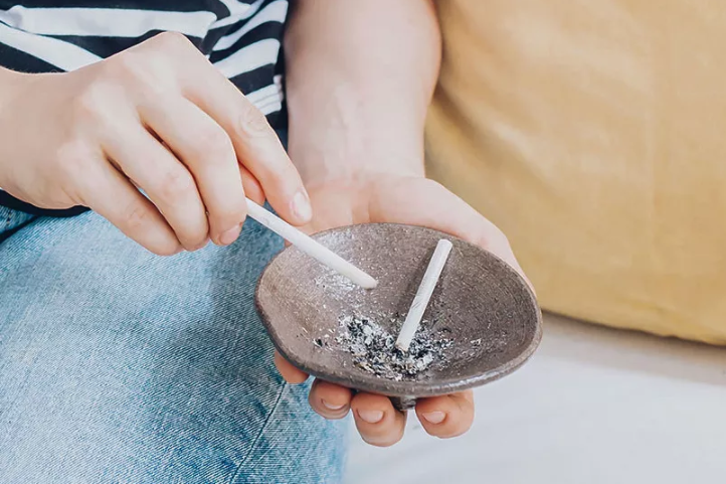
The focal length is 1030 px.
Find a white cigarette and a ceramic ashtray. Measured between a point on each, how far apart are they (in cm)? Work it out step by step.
White cigarette: at (310, 246), depth: about 42.2 cm
Ceramic ashtray: at (372, 318), depth: about 45.6 cm
Difference across the image: about 4.1 cm
Depth difference = 45.6 - 42.2 = 3.4 cm
Total distance = sqrt(difference across the image^2 + depth difference^2) = sqrt(4.1^2 + 3.4^2) = 5.3 cm
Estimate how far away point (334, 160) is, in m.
0.51
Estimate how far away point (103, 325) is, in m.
0.43
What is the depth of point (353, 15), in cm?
53.5
